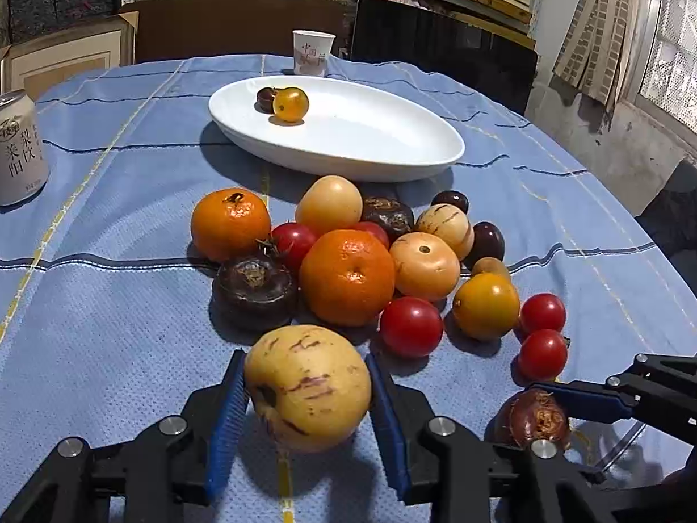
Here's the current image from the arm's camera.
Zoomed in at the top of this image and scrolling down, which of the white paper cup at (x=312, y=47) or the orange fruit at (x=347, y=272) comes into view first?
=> The white paper cup
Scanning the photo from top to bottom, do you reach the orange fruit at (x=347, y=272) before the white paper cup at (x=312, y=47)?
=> No
